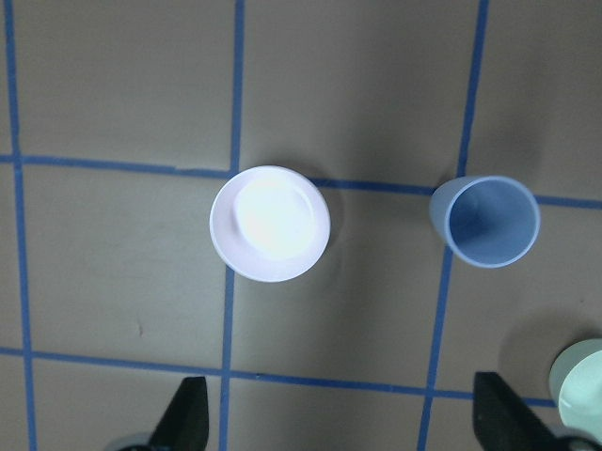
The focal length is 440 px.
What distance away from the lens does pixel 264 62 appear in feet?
1.464

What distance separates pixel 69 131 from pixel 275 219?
24.5 cm

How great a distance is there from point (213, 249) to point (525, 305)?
0.358m

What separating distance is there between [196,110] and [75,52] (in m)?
0.139

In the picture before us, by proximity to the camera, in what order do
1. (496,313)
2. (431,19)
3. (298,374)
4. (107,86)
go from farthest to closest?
(298,374), (496,313), (107,86), (431,19)

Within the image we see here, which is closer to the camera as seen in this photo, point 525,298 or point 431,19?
point 431,19

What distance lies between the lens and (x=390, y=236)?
1.575 ft

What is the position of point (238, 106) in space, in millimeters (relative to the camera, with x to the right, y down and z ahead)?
(-70, -125, 458)

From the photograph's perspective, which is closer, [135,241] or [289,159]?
[289,159]

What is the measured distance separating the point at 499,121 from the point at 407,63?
0.369ft

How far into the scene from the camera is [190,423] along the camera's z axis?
0.409ft

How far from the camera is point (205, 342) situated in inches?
20.64

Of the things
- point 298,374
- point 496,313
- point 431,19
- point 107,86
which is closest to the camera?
point 431,19

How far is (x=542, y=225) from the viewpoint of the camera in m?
0.469

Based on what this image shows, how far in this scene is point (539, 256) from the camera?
47.6 cm

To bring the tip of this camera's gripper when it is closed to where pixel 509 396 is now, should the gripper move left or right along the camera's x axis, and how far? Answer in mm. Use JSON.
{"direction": "right", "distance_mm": 48}

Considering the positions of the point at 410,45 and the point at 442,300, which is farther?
the point at 442,300

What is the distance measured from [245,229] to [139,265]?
0.444ft

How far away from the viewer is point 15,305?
52.7 centimetres

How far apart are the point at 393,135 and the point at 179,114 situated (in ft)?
0.749

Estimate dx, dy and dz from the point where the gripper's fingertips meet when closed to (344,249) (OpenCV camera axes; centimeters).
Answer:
(3.2, -3.1, 32.6)

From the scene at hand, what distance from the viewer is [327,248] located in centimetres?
48.8

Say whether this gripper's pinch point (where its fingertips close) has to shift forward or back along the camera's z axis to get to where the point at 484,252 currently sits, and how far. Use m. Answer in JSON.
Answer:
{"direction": "forward", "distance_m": 0.269}

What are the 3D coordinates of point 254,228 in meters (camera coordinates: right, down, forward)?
(-0.056, 0.004, 0.481)

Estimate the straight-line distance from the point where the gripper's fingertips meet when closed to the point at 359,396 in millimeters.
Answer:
401

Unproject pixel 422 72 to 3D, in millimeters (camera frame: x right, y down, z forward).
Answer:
(119, -154, 440)

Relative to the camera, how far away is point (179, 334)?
0.524 metres
